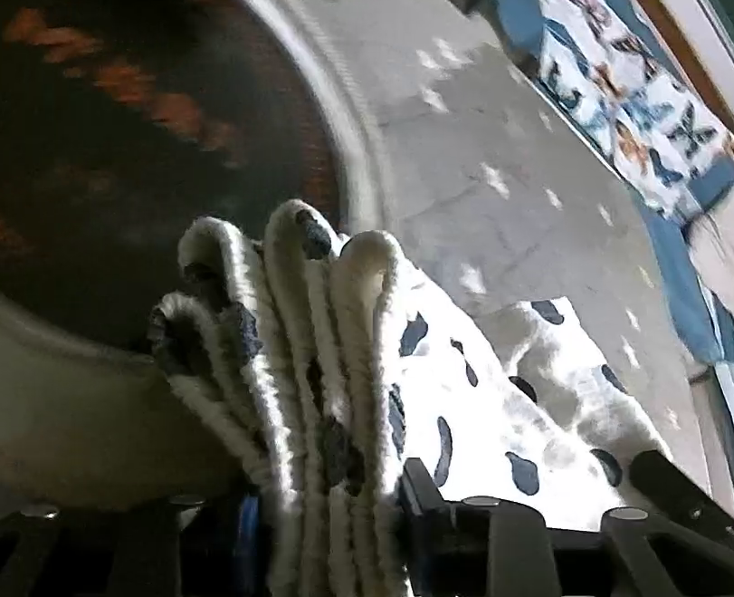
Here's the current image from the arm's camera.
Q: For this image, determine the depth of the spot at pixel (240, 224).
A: 259 mm, roughly.
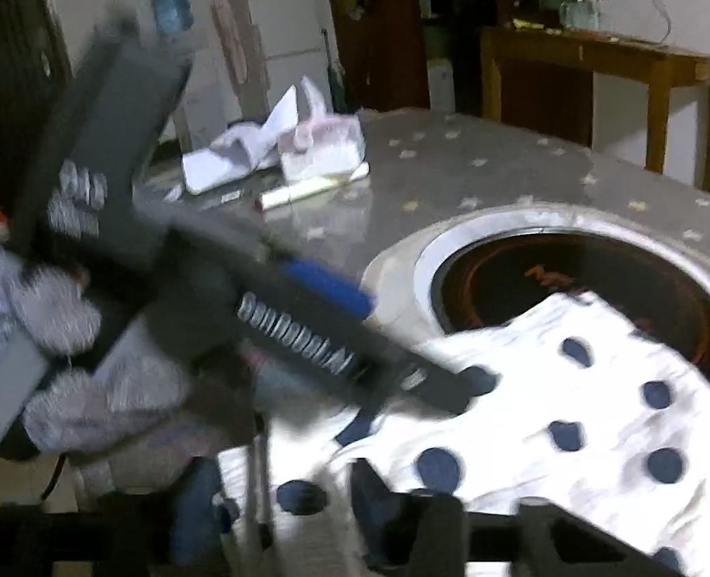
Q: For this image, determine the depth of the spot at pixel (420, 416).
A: 196 mm, roughly.
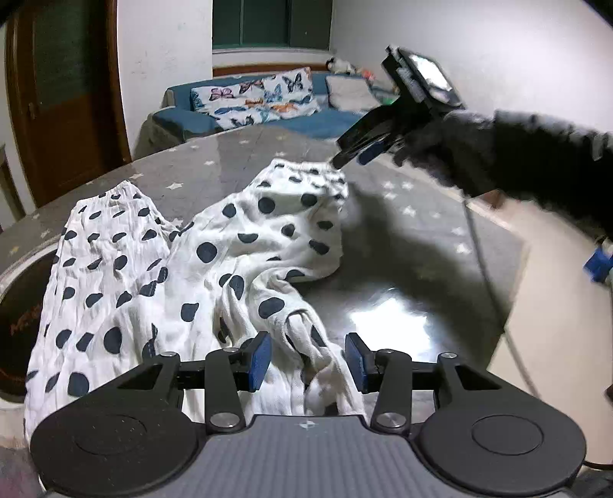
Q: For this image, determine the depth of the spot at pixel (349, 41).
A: 2869 mm, roughly.
